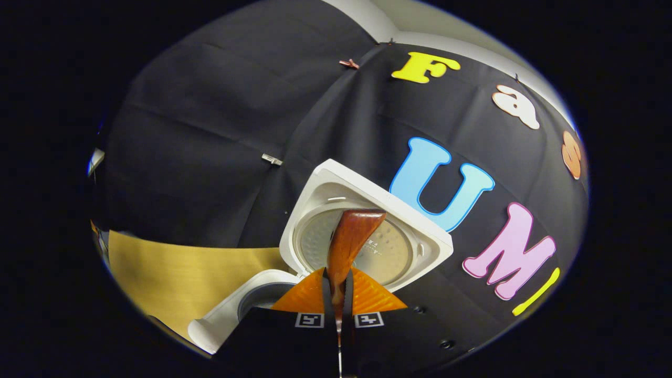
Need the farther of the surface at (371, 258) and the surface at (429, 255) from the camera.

I'd go with the surface at (371, 258).

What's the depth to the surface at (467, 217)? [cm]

Approximately 40.4 centimetres.

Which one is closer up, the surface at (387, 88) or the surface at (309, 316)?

Going with the surface at (309, 316).

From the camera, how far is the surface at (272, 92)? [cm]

Maybe 62.5 centimetres.

